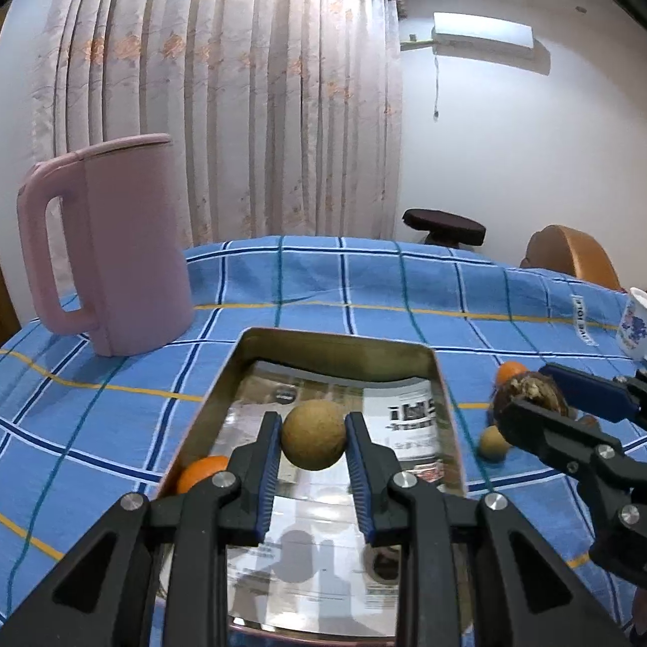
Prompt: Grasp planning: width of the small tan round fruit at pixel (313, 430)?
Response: My estimate is 2.3 cm.

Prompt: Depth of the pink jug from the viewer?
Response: That's 20.0 cm.

